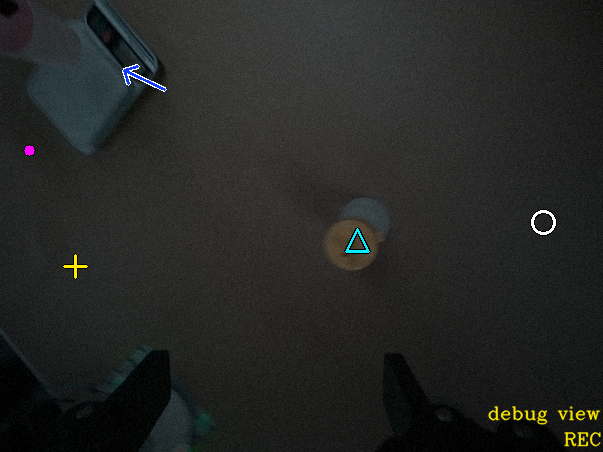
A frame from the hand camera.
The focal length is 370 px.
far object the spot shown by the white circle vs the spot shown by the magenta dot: the spot shown by the magenta dot
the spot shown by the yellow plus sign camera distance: 665 mm
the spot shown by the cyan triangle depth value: 368 mm
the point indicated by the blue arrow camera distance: 545 mm
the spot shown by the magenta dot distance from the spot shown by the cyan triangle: 630 mm
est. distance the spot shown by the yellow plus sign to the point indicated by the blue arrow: 363 mm
